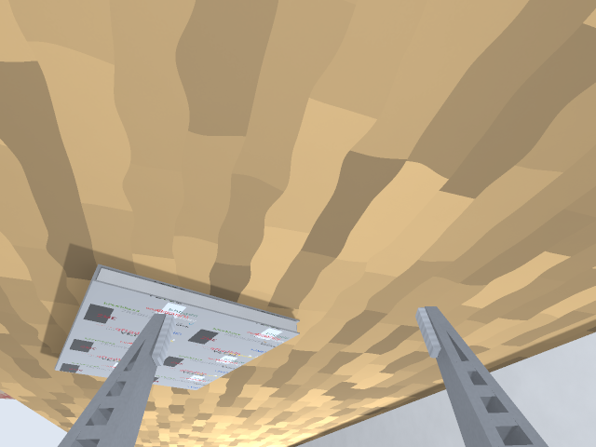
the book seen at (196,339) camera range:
272 millimetres
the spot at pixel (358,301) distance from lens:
245 millimetres
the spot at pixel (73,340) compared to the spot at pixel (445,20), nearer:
the spot at pixel (445,20)
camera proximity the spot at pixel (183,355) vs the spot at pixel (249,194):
the spot at pixel (249,194)
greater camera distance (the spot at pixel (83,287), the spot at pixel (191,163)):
the spot at pixel (83,287)
